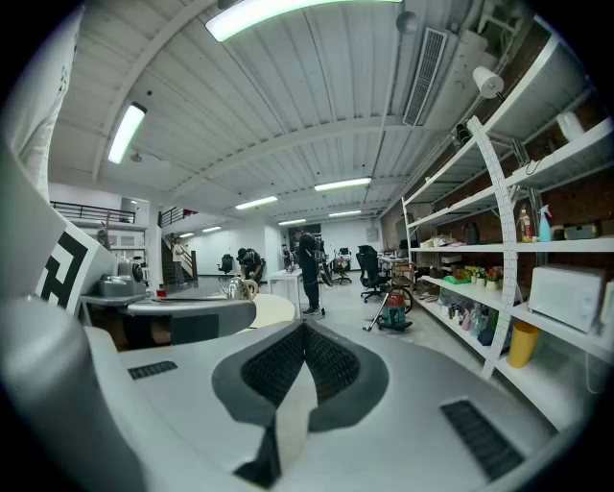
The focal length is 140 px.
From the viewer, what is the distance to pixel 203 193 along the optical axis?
127.29 inches

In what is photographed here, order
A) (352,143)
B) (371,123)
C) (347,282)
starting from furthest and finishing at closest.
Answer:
(347,282)
(352,143)
(371,123)

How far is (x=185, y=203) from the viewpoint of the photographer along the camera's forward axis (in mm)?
3199

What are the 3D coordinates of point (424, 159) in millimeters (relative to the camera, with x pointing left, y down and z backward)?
(-2393, -1807, -2172)

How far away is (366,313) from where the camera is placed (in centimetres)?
222.3

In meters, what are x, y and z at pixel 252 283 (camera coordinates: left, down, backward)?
(0.359, 0.240, -0.930)

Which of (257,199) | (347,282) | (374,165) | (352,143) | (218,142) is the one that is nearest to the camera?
(218,142)

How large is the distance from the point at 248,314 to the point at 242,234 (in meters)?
5.70

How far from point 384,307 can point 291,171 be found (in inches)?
120.96

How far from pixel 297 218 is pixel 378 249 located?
130.03 inches

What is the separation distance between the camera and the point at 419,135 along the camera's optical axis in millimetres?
1685

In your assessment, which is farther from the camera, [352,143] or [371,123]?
[352,143]

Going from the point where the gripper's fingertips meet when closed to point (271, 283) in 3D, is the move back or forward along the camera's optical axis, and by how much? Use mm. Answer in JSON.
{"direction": "forward", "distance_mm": 2297}

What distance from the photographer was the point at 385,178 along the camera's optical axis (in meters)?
3.28

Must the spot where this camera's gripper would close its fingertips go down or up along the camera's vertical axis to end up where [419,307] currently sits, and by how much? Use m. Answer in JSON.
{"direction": "down", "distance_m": 0.960}

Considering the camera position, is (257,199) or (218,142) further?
(257,199)

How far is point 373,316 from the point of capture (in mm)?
2080

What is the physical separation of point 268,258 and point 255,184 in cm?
265.6

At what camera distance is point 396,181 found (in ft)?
10.51

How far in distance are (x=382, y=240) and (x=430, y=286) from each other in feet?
11.54

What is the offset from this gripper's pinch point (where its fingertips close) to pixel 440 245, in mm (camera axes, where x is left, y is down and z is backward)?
(-1793, -91, -1410)

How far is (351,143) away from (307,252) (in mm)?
2063

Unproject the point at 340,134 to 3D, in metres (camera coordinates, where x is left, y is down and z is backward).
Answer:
(-0.468, -1.579, -1.675)

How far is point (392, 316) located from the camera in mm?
1556

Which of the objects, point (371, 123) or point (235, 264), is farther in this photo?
point (235, 264)

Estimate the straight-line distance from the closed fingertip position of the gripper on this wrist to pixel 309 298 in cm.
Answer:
249.9

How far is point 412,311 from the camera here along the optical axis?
1.95 m
